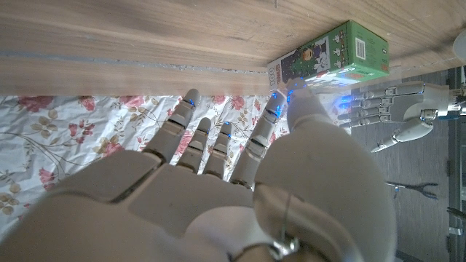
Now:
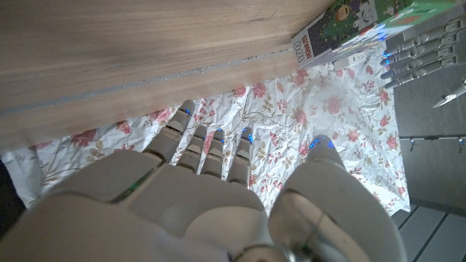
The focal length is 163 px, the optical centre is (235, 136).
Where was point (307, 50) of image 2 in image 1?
[278, 77]
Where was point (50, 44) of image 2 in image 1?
out of view
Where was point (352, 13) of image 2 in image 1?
[314, 57]
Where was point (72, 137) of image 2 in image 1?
[20, 99]
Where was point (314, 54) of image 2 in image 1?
[284, 82]
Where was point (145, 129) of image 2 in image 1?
[111, 111]
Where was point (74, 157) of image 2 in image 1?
[17, 121]
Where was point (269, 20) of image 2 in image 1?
[247, 42]
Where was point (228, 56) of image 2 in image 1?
[209, 62]
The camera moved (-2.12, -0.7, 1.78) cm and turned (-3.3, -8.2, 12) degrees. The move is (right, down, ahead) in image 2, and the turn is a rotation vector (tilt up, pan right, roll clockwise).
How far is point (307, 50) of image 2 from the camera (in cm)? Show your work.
In image 1: (278, 77)
Lens distortion: small, but non-square pixels can throw off triangulation
Estimated depth ≈ 27.4 cm
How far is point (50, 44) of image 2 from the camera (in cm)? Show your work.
In image 1: out of view, so can't triangulate
Estimated depth ≈ 12.7 cm
